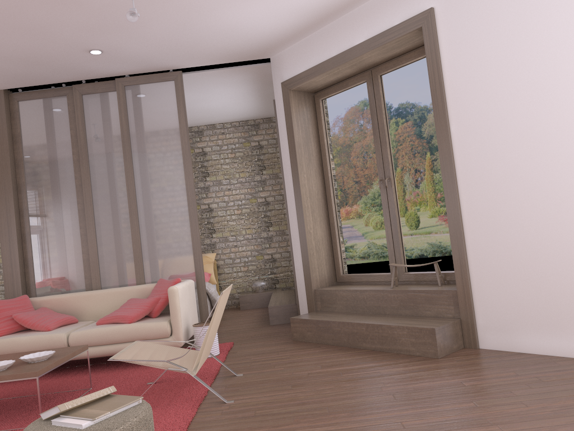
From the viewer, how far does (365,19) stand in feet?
15.7

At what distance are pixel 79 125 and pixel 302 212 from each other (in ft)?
9.47

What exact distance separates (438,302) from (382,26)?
2.58m

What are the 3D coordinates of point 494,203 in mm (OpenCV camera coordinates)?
(1636, -95, 3917)

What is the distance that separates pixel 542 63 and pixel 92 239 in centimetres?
496

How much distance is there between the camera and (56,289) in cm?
593

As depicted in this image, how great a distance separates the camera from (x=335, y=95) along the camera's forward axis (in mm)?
5656

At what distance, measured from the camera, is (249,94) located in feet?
23.8

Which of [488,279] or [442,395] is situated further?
[488,279]

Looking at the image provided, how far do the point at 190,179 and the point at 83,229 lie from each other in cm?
143

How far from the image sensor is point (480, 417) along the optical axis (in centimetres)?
269

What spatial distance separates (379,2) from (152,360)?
12.1 feet

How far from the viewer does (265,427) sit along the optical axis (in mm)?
2909

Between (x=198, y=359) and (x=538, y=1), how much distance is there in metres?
3.58

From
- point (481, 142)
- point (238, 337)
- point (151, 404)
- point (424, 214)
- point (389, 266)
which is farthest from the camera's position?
point (238, 337)

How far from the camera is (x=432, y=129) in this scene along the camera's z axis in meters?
4.73

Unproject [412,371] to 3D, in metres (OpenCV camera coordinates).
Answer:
(0.93, 1.15, 3.66)

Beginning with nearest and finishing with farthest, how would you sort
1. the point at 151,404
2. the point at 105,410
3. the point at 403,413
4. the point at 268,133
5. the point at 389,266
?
the point at 105,410
the point at 403,413
the point at 151,404
the point at 389,266
the point at 268,133

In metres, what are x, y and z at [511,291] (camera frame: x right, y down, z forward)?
(1.74, 0.59, 3.86)

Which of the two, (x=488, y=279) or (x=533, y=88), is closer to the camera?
(x=533, y=88)

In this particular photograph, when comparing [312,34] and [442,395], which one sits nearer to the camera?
[442,395]

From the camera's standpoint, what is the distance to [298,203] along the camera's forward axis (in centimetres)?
565

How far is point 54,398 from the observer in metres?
4.04
